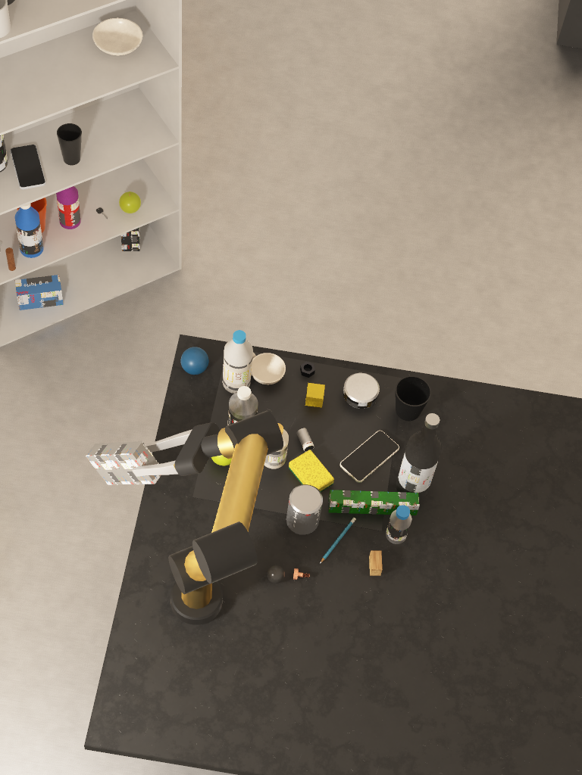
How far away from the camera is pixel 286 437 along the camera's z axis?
3.063 metres

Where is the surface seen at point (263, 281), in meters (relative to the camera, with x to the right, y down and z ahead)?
(-0.089, -0.340, 4.356)

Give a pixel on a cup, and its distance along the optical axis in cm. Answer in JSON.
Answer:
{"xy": [411, 396], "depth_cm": 324.3}

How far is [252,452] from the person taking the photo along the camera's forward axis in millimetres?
2693

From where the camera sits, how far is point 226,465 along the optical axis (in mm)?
3105

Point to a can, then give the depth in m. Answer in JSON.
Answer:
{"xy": [304, 509], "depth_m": 2.956}

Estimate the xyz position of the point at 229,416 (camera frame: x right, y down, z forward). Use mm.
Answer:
(-142, 67, 3112)

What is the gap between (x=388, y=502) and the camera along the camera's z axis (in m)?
3.052

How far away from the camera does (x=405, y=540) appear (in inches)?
120.24

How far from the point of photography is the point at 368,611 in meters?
2.958

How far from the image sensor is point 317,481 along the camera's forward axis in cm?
309.0

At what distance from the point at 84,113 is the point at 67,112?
4.7 centimetres

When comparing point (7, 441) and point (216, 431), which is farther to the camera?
point (7, 441)

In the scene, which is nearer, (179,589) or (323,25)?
(179,589)

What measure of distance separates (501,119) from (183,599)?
2574 millimetres

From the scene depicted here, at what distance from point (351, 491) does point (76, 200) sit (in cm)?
140.5

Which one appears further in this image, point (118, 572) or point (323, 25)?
point (323, 25)

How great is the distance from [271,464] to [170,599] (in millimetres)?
406

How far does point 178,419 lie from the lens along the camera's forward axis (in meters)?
3.186
